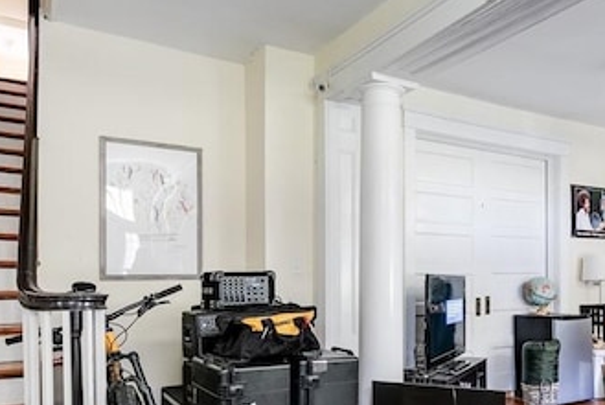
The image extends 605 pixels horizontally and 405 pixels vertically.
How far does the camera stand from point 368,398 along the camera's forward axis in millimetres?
3146

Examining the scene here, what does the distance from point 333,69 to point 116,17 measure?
1.37 m

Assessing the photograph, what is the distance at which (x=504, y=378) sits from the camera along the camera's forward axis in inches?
187

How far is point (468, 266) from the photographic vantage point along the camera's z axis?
4.70m

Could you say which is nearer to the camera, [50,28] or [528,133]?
[50,28]

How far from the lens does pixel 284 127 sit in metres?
3.92

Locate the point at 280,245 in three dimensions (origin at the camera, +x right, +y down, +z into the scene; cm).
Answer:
(-13, 32, 381)

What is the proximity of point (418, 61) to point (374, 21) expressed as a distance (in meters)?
0.43

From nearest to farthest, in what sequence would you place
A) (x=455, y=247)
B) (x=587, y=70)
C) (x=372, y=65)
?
(x=372, y=65) → (x=587, y=70) → (x=455, y=247)

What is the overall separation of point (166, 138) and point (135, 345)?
4.75ft

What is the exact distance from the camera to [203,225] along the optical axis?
4027 millimetres

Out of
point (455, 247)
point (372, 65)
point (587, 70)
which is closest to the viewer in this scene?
point (372, 65)

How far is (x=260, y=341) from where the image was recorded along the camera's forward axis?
2.56m

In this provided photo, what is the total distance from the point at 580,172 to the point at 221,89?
368cm

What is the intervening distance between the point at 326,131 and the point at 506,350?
2.77 meters

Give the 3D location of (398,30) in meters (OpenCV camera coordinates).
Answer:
(0.55, -0.94, 3.02)

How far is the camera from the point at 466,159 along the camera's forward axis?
4845mm

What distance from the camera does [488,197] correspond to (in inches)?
194

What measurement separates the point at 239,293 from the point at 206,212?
3.45 feet

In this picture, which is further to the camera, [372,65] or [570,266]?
[570,266]

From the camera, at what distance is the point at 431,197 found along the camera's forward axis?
15.2 feet

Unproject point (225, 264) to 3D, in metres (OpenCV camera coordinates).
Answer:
(-0.55, 0.48, 4.07)

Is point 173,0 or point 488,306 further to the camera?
point 488,306
